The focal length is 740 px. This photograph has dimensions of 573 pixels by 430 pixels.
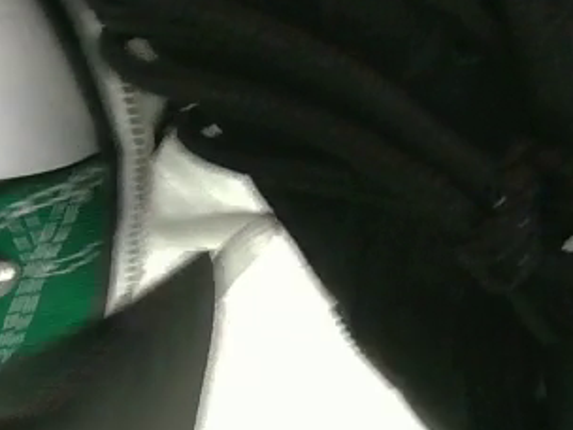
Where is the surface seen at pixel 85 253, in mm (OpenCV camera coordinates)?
(-39, 7, 151)

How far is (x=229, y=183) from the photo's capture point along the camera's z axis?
174 millimetres

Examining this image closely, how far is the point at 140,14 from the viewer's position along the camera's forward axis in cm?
8.7

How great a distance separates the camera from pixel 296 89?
0.273 feet

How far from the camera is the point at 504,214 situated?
8.1cm

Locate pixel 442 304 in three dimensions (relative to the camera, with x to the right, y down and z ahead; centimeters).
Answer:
(2.1, 1.2, 9.9)

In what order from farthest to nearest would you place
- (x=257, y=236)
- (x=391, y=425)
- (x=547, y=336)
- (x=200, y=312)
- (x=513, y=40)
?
(x=391, y=425)
(x=257, y=236)
(x=200, y=312)
(x=547, y=336)
(x=513, y=40)

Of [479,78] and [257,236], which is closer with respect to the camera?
[479,78]

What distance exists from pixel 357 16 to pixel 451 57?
0.012 metres

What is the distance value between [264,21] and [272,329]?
127 mm

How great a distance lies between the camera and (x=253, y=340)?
0.198 m

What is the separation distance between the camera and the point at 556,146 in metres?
0.080

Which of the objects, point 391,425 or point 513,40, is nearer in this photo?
point 513,40

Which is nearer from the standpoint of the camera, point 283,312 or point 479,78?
point 479,78

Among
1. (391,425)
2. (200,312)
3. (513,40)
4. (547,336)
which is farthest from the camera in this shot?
(391,425)

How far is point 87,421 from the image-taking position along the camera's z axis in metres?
0.087

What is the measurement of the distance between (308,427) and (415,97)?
153 millimetres

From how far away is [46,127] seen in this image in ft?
0.435

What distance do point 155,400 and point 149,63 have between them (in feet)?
0.164

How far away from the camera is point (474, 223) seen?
0.269ft

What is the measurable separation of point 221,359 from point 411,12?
0.137m

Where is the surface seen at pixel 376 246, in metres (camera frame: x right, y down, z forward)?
(0.012, 0.004, 0.096)
